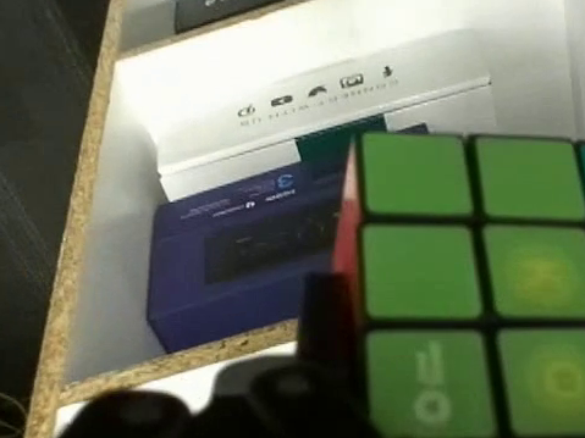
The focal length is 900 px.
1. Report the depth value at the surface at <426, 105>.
51.7 cm
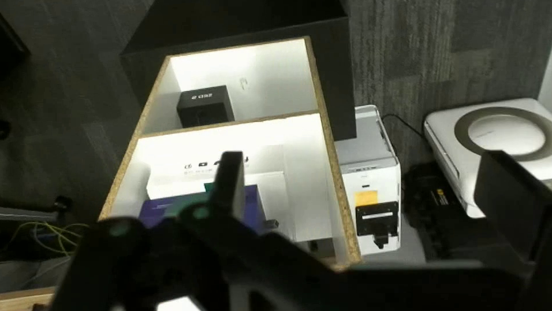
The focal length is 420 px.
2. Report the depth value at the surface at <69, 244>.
167.2 cm
